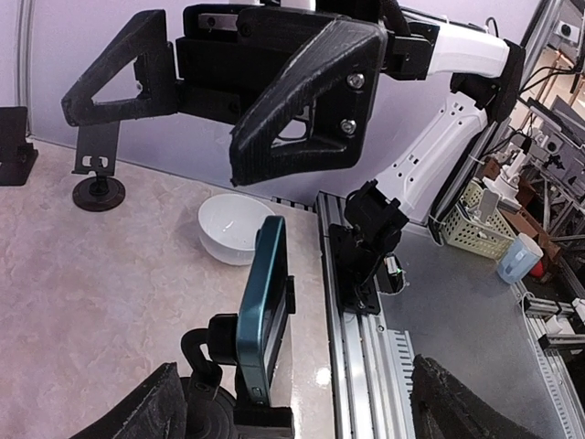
For the log: distance between the spot at 66,345 and the spot at 294,404 (cm)?
=> 26.6
I'd like the distance from the camera to the spot at 43,264. (Unit: cm)
=> 33.7
Which is further off, the spot at 104,336 or the spot at 409,198?
=> spot at 409,198
